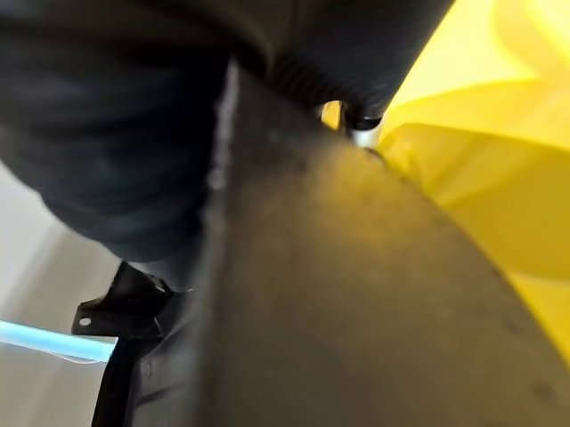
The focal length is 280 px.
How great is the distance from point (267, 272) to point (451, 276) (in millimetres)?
46

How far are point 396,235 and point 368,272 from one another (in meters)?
0.017

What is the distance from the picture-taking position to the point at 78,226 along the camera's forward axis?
0.065m

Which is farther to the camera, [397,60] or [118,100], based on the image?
[397,60]

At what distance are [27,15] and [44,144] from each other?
0.018 meters

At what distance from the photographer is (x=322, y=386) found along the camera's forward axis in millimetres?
42

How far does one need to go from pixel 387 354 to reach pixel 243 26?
0.058m

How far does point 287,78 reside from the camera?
6.5 cm

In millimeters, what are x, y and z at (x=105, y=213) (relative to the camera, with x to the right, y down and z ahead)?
(-36, -3, 61)

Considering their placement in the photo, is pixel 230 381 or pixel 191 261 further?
pixel 191 261

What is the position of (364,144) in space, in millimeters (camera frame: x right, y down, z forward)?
(35, -31, 107)

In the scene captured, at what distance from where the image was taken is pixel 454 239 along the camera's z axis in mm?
75

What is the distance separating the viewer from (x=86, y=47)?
0.115 feet

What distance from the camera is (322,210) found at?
0.055 metres

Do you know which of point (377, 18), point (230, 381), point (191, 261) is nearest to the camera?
point (230, 381)

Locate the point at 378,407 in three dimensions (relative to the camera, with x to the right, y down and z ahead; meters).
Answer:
(0.017, 0.028, 0.044)

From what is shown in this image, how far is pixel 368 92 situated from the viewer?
0.263 feet

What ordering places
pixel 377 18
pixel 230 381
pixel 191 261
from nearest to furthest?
pixel 230 381
pixel 377 18
pixel 191 261

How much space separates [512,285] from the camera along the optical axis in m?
0.076

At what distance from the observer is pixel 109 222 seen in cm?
6.5

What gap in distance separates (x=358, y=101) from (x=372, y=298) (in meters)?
0.062

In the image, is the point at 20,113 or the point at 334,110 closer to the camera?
the point at 20,113
